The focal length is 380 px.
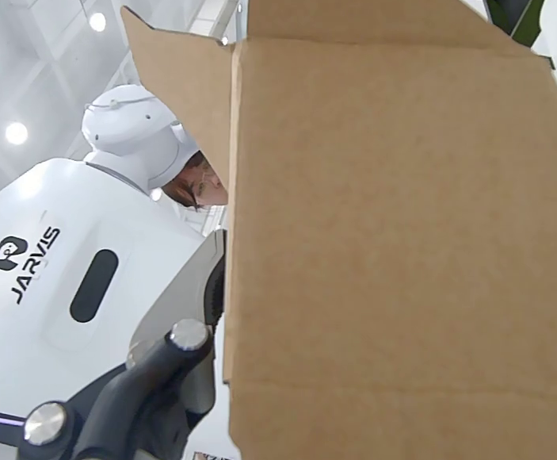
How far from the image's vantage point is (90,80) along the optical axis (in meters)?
4.895

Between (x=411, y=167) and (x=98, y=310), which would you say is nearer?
(x=411, y=167)

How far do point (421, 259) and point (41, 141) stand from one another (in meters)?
5.397

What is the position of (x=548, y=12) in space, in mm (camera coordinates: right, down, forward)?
(338, -272, 464)

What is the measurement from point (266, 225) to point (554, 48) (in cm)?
55.1

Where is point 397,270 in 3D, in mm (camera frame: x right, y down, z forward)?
(20, 6, 64)

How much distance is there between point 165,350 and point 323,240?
42 mm

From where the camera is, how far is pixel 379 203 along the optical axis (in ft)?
0.230

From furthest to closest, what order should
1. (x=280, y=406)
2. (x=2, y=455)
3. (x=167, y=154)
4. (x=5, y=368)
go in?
(x=167, y=154)
(x=2, y=455)
(x=5, y=368)
(x=280, y=406)

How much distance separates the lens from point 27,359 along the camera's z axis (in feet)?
0.963

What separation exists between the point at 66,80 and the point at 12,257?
523.2 cm

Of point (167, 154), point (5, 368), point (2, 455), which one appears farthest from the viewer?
point (167, 154)

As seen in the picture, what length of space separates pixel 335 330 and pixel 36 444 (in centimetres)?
5.7

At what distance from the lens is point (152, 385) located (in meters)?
0.073

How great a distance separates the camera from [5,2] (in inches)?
148.68

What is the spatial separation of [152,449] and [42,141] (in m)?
5.394

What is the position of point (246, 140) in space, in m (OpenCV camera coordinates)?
(-0.007, -0.018, 0.076)

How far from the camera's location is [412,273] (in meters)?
0.064

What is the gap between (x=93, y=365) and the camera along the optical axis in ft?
1.044

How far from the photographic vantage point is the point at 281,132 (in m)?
0.076

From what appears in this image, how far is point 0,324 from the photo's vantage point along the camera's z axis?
290 millimetres

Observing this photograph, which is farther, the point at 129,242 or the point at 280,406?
the point at 129,242

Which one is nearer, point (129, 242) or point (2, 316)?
point (2, 316)
